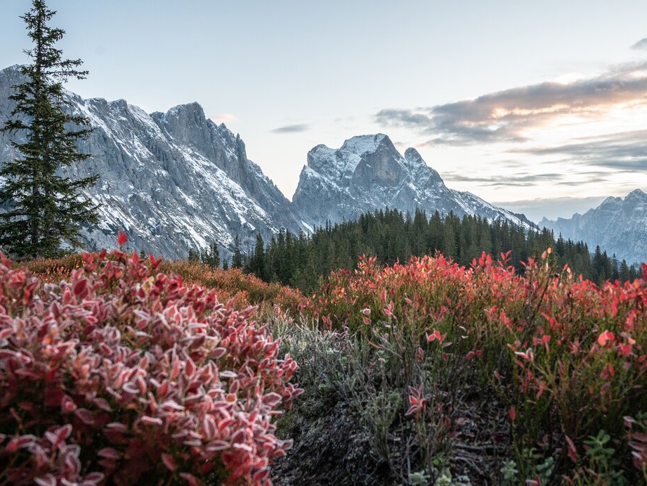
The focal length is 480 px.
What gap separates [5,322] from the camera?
2422 mm

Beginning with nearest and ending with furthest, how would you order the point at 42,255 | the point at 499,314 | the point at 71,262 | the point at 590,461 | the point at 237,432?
1. the point at 237,432
2. the point at 590,461
3. the point at 499,314
4. the point at 71,262
5. the point at 42,255

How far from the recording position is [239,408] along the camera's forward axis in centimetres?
271

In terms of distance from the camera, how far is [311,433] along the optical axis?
14.1 feet

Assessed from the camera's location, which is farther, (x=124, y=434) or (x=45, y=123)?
(x=45, y=123)

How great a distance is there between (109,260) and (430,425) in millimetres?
2653

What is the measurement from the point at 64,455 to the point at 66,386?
376 mm

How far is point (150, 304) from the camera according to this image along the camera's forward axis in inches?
118

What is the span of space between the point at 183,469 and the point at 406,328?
261 centimetres

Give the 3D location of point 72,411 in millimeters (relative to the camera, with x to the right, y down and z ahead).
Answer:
(-1111, 752, 2218)

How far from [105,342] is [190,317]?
19.2 inches

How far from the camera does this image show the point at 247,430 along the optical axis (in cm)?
225

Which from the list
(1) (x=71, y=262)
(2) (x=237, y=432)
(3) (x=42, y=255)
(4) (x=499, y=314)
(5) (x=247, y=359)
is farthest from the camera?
(3) (x=42, y=255)

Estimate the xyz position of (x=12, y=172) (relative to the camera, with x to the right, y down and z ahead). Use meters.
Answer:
(-14.71, -3.33, 24.00)

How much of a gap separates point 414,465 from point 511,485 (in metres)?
0.68

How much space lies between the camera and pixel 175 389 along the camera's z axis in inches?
88.4

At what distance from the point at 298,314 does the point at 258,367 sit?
17.7ft

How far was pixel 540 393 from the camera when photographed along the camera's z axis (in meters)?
2.90

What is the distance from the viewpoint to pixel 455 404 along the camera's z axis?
147 inches

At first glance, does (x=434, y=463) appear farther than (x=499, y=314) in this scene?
No

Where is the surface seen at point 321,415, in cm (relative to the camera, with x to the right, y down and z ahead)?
(-1, 164, 453)

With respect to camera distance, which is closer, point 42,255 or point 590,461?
point 590,461

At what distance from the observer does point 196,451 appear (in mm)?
2165
